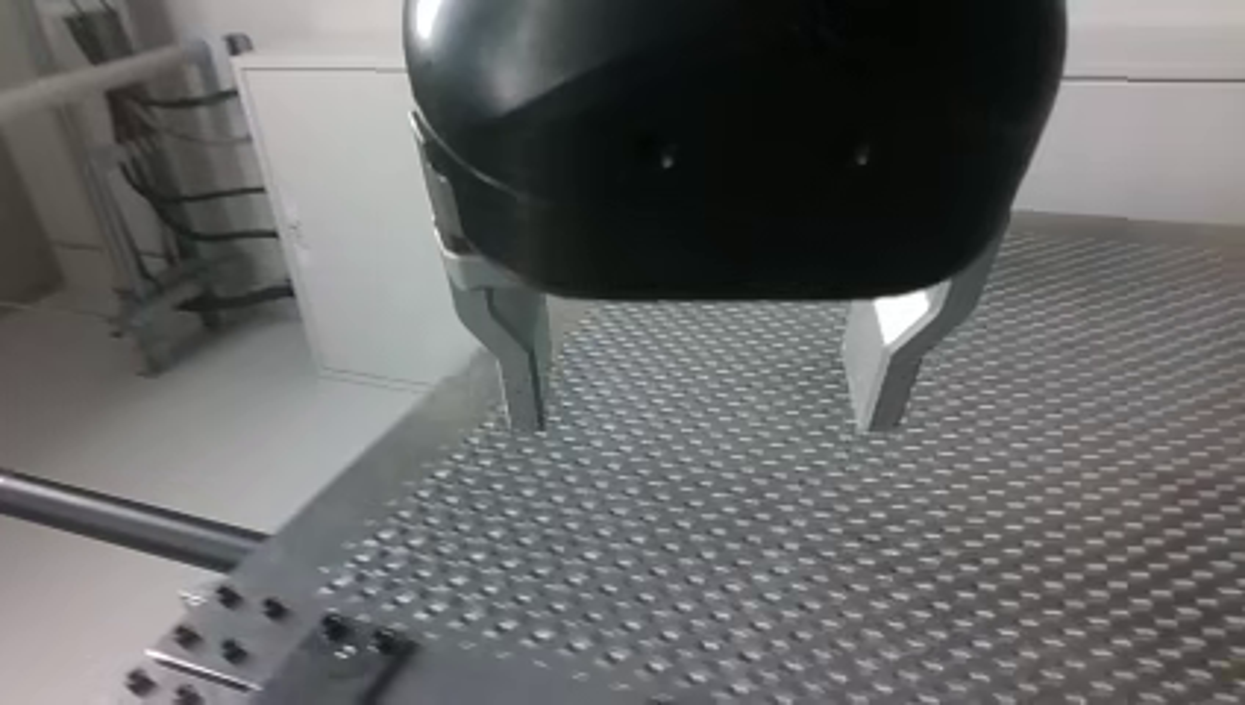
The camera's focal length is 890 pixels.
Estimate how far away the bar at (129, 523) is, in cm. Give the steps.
True span ≈ 2.9 cm
Edge pixels: (124, 545), (135, 499)
Apparent span = √((135 − 124)² + (545 − 499)²) = 47 px
Depth = focal length × true span / apparent span = 890 × 2.9 / 47 = 54.9 cm
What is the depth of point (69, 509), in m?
0.587
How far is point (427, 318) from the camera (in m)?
1.845
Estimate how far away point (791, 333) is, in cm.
69.1
